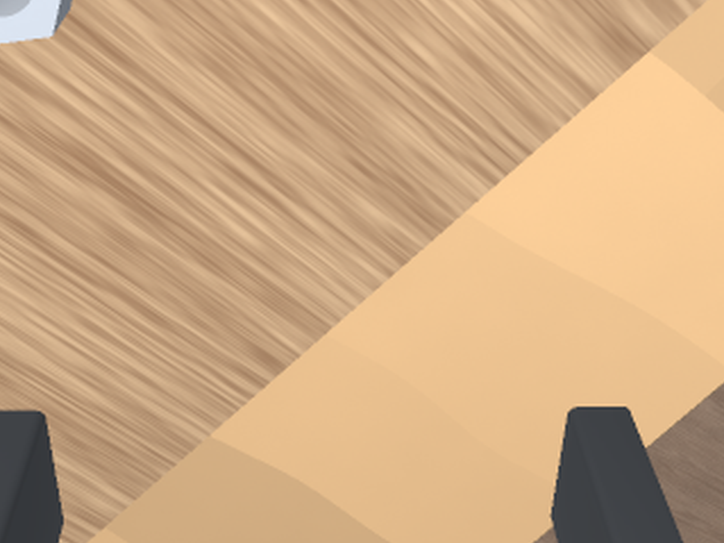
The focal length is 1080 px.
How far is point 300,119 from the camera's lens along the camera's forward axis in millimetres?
222

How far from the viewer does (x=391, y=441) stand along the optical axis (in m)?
0.273

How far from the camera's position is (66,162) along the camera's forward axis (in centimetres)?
22.9

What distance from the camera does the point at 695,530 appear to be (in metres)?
1.546

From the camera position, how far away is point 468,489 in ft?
0.924

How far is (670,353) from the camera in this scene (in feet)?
0.833

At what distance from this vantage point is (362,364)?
25.9 cm

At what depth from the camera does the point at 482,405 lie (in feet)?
0.869
